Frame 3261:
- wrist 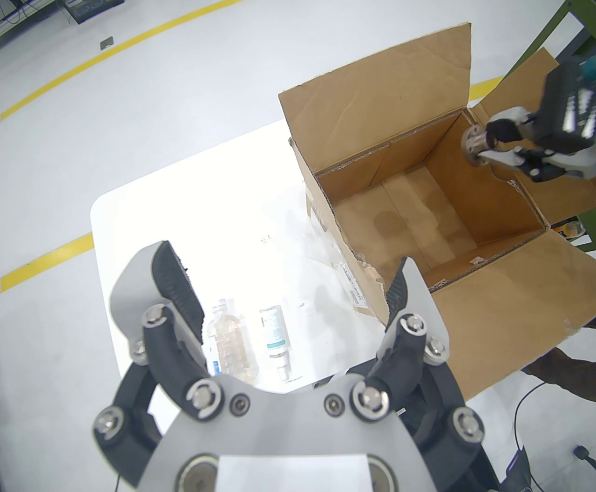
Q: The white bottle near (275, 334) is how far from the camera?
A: 43.2 centimetres
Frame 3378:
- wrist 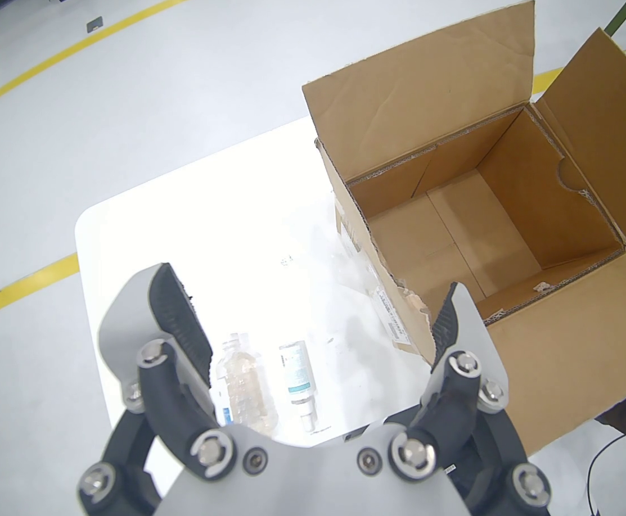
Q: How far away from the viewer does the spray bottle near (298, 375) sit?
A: 42.3 centimetres
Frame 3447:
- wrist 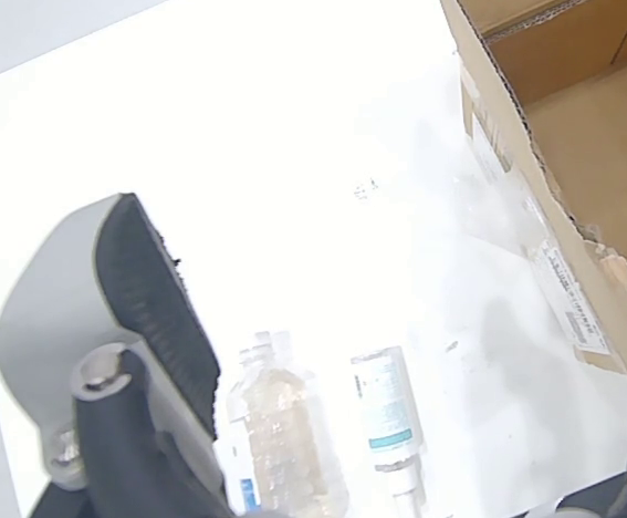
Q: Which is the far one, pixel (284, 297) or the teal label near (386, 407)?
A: pixel (284, 297)
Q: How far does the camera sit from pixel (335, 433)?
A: 48.6 centimetres
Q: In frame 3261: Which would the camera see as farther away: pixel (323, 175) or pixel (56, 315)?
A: pixel (56, 315)
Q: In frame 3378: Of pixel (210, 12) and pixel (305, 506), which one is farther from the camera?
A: pixel (210, 12)
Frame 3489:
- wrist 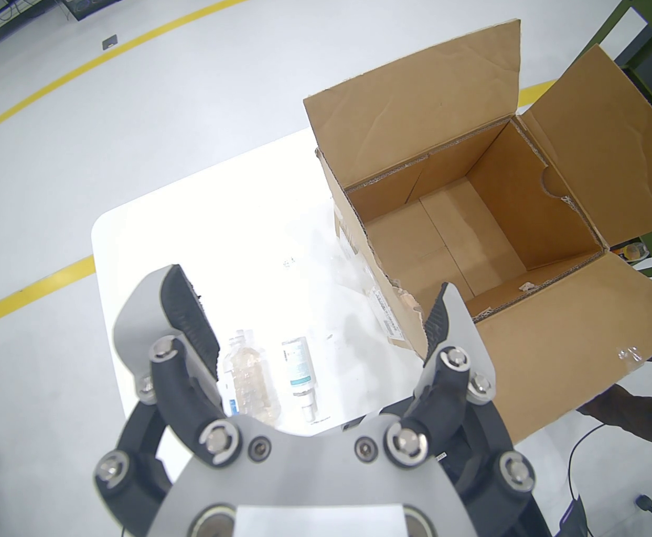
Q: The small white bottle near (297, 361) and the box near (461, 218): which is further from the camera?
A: the box
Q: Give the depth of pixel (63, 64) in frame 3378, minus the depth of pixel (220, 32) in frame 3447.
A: 81.7 centimetres
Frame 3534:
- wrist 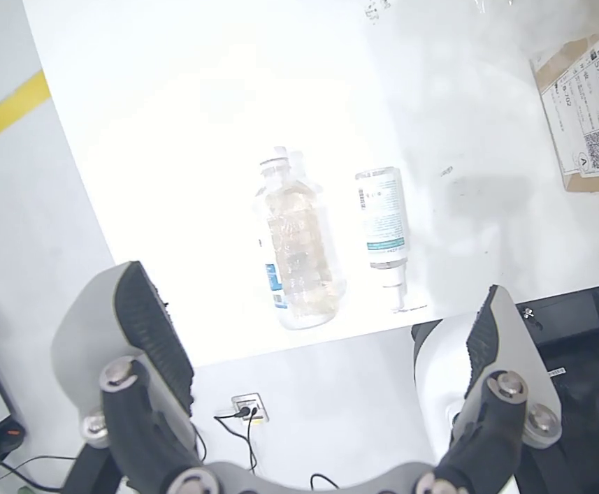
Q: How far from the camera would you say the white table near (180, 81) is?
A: 39.2 centimetres
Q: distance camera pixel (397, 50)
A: 32.2 centimetres
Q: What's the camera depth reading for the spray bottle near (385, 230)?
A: 31.7 centimetres
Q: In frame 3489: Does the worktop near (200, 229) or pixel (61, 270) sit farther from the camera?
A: pixel (61, 270)
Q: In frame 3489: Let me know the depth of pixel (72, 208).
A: 113.1 centimetres
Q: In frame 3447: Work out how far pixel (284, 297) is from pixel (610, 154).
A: 33.0 centimetres
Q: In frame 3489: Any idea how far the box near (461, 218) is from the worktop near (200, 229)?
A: 54.0 centimetres
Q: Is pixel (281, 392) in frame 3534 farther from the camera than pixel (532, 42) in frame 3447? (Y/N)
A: Y
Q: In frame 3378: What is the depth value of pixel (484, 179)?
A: 50.0 centimetres
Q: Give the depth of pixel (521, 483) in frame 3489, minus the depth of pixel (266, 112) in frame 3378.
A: -118.6 centimetres
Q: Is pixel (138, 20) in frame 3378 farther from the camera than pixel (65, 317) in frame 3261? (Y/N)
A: Y
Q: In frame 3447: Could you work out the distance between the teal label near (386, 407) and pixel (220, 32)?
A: 41.2 centimetres
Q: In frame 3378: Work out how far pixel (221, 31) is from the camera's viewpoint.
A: 137.2 centimetres
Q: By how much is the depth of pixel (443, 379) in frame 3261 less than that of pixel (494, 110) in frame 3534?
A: 22.9 centimetres
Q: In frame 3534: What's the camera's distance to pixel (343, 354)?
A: 103.2 centimetres
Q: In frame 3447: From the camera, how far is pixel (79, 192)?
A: 58.7 centimetres
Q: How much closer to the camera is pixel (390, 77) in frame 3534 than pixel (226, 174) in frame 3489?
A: 22.6 centimetres
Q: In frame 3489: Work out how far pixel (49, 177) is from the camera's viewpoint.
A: 115.3 centimetres
